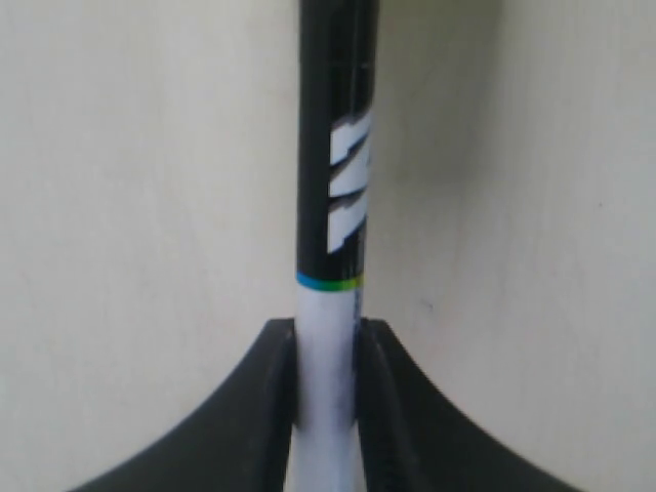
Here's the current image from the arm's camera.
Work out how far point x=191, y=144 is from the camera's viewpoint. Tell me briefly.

About 151 mm.

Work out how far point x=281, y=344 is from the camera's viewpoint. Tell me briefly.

About 100 mm.

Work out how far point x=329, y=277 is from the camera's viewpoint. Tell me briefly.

About 99 mm.

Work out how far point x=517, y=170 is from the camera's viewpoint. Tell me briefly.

About 146 mm.

